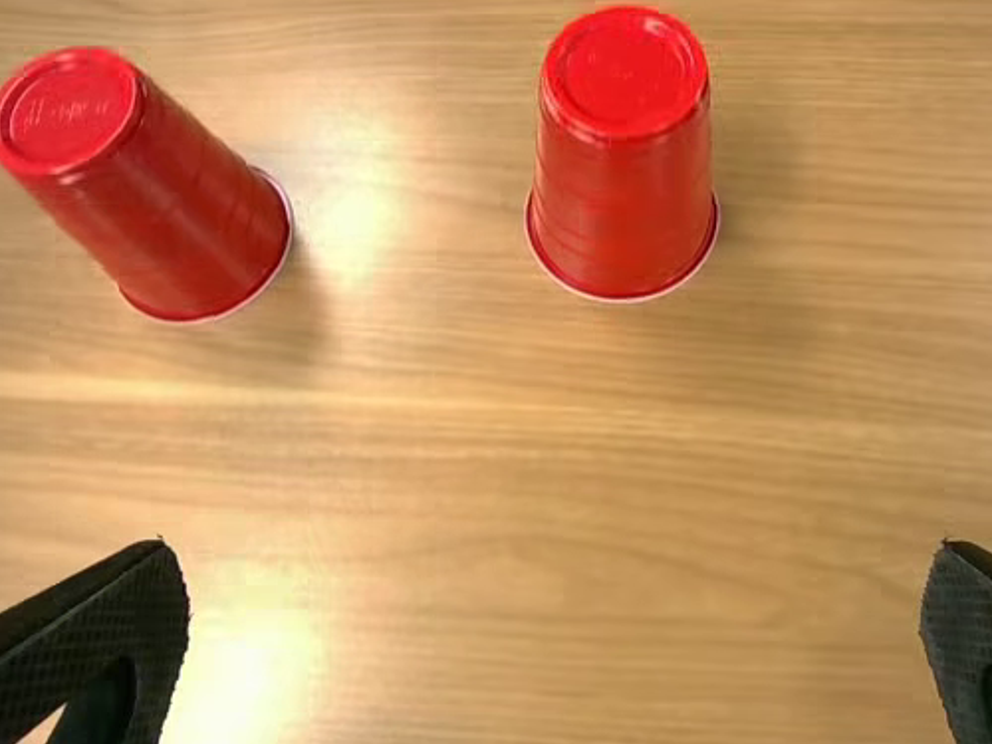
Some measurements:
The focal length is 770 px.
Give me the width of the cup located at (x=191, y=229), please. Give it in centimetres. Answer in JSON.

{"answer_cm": 7.2}

